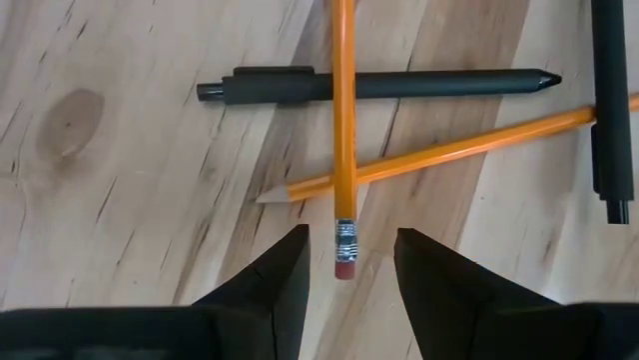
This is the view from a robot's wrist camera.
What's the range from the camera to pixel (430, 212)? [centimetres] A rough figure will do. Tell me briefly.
Measured from the camera, pixel (430, 212) is 13cm away.
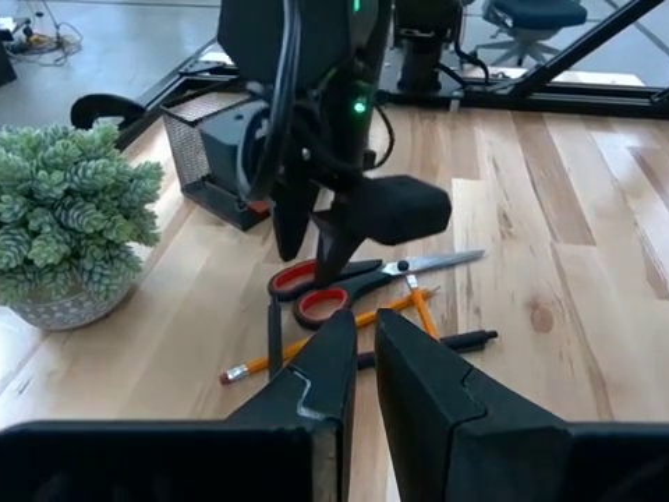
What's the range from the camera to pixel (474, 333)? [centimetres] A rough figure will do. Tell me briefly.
Measured from the camera, pixel (474, 333) is 33cm away.
